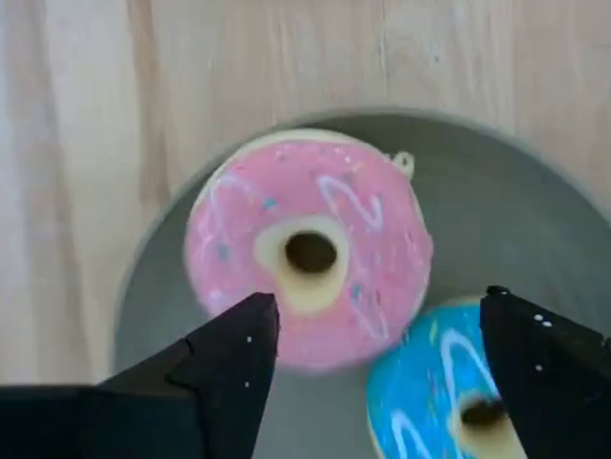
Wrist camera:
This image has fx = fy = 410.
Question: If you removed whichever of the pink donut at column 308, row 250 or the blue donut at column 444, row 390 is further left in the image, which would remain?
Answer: the blue donut

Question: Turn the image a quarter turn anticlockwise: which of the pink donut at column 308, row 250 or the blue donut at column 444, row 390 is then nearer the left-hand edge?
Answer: the pink donut

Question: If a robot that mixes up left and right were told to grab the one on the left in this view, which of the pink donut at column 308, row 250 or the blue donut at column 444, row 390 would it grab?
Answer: the blue donut

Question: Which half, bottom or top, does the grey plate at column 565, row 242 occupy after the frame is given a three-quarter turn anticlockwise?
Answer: bottom

